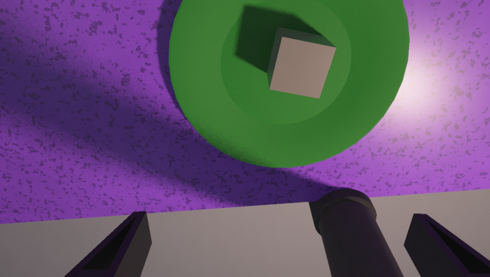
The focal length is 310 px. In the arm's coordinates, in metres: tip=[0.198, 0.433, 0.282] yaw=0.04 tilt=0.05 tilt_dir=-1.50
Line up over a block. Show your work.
Block: at (299, 62)
Going straight down, the gripper lands at: (256, 40)
Gap right in the image ≈ 0.040 m
Gap up in the image ≈ -0.009 m
Image right, in the arm's axes = (cos(yaw), sin(yaw)) = (cos(0.04), sin(0.04)) = (0.999, 0.040)
Image up, in the arm's axes = (-sin(yaw), cos(yaw)) = (-0.040, 0.999)
Move = gap right · image right + gap up · image up = 0.040 · (0.999, 0.040) + (-0.009) · (-0.040, 0.999) = (0.040, -0.007) m
Goal = tip + move = (0.198, 0.433) + (0.040, -0.007) = (0.238, 0.426) m
Length of the move = √(0.040² + (-0.007)²) = 0.041 m
Lined up before moving (within 0.02 m)? 0.041 ≥ 0.02, so no
